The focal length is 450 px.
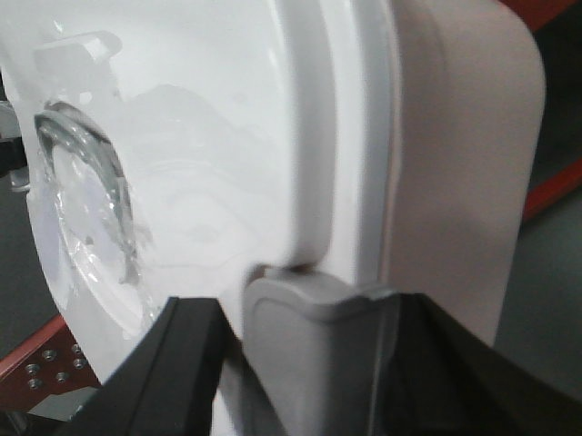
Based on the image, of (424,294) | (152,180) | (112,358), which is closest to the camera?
(424,294)

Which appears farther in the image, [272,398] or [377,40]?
[272,398]

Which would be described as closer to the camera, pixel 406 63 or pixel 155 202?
pixel 406 63

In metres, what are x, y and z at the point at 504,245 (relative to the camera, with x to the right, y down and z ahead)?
(0.061, 0.013, 0.130)

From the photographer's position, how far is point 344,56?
0.088 meters

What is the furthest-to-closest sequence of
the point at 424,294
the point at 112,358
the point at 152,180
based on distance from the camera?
the point at 112,358, the point at 152,180, the point at 424,294

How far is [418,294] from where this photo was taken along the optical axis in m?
0.101

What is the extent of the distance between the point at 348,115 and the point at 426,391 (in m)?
0.053

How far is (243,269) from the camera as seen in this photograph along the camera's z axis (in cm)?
10.9

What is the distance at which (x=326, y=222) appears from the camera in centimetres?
10.0

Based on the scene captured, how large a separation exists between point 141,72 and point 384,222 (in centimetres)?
7.2

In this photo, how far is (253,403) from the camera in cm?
11.3

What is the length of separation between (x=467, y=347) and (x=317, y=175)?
0.044 metres

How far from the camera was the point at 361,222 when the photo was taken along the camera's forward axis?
0.311 feet

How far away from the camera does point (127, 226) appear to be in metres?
0.158

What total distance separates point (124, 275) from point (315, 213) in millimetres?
127

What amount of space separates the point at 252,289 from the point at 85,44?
9.7 cm

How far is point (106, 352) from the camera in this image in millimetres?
281

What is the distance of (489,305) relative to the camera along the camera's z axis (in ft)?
0.449

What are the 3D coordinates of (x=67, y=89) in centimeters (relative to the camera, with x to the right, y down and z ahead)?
(-8.3, -4.2, 16.9)

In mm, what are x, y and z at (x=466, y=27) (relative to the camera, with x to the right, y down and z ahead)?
(39, -39, 101)

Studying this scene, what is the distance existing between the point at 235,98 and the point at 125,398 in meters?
0.065

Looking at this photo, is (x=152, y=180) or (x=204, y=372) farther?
(x=152, y=180)
